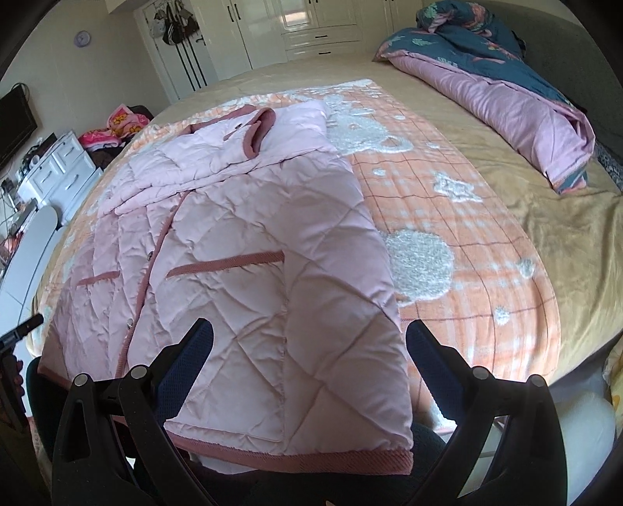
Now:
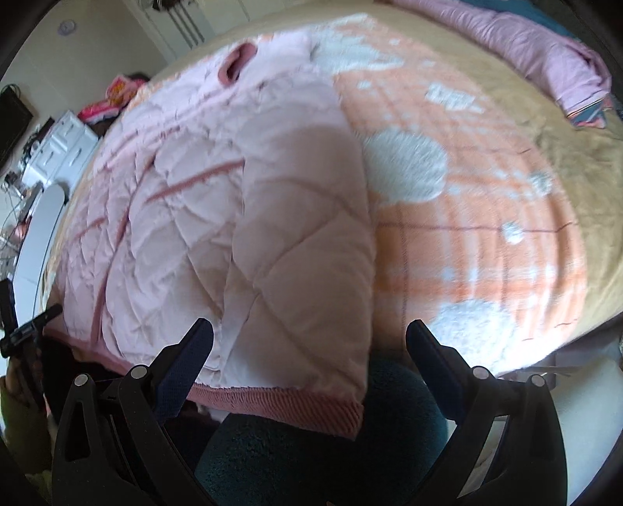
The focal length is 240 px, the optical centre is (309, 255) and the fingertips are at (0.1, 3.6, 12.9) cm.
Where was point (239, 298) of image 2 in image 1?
[302, 386]
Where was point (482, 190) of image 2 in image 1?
[480, 283]
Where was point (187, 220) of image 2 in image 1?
[229, 305]
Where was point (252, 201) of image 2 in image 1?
[299, 298]
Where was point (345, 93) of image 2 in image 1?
[364, 181]
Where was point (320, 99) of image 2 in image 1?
[348, 194]
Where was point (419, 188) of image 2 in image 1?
[432, 287]
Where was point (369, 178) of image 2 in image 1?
[394, 279]
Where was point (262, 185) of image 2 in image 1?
[307, 284]
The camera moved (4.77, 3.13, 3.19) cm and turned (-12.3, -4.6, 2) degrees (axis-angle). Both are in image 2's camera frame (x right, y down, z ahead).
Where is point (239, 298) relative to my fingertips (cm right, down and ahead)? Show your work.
Match in image 1: (302, 386)
Lens distortion: noticeable, but triangulation still works here
Without the rotation = (302, 386) rotated by (12.3, 4.6, -2) degrees = (324, 325)
Parallax in x = 324 − 239 = 85 px
Pixels from centre = 324 − 309 = 15 px
Depth = (focal length × move right − pixels from centre × move ahead) ÷ parallax = (240 × 4.77 − 15 × 3.19) ÷ 85 = (1144.8 − 47.85) ÷ 85 = 1096.95 ÷ 85 = 12.9 cm
Right of the camera ≈ -3.9 cm
Down from the camera ≈ 2.4 cm
Offset = (right, down, depth) − fingertips = (-3.9, 2.4, 12.9) − (0.1, 3.6, 12.9) = (-4.0, -1.2, 0.0) cm
If I closed now, would that point be between the fingertips? maybe
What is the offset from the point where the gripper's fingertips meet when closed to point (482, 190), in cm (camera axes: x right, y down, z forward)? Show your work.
Match in image 1: (480, 283)
Lens distortion: too large to triangulate
Depth ≈ 14.0 cm
Right of the camera ≈ 12.9 cm
Down from the camera ≈ -4.9 cm
Offset = (right, down, depth) − fingertips = (12.9, -4.9, 14.0) − (0.1, 3.6, 12.9) = (12.8, -8.5, 1.1) cm
If I closed now, would that point be between the fingertips? no
